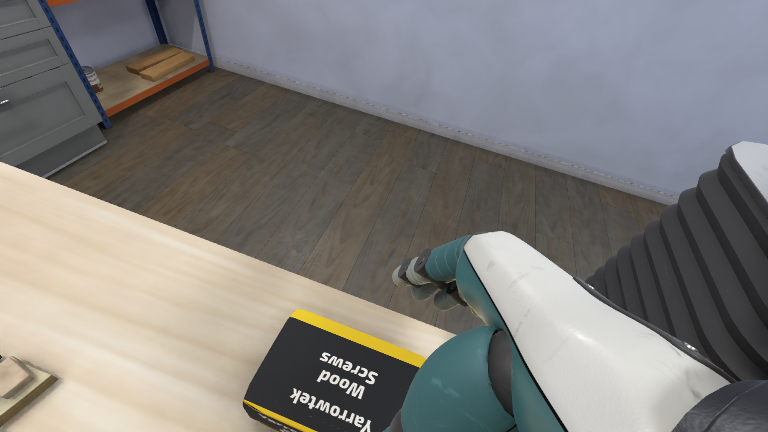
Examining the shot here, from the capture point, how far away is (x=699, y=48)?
1535 millimetres

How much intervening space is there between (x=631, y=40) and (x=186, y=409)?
215.8cm

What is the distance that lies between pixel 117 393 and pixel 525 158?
229.4 centimetres

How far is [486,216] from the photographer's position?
1.767m

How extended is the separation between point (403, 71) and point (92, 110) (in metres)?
1.642

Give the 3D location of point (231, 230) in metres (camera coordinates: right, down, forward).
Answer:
(-0.686, 0.065, 1.471)

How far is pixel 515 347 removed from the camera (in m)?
0.084

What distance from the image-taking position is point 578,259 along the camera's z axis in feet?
5.407

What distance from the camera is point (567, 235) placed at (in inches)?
69.12

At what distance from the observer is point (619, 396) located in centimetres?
6.1

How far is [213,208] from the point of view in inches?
60.69

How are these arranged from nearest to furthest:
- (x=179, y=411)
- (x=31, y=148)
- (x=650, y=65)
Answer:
(x=179, y=411), (x=31, y=148), (x=650, y=65)

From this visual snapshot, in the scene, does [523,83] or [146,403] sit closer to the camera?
[146,403]

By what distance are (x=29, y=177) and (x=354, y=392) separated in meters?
0.428

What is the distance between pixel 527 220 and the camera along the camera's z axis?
1792 mm

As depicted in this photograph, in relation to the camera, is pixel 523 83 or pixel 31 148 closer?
pixel 31 148

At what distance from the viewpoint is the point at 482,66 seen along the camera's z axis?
1.886 m

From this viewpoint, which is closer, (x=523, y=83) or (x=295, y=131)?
(x=523, y=83)

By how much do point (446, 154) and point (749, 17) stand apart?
1445 mm

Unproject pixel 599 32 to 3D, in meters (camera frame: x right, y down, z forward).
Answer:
(1.063, -0.905, 1.613)

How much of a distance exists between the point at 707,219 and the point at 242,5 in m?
2.516

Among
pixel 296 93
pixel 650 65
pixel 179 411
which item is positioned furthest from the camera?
pixel 296 93

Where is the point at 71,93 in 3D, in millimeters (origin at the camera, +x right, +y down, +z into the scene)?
(-1400, -549, 1465)
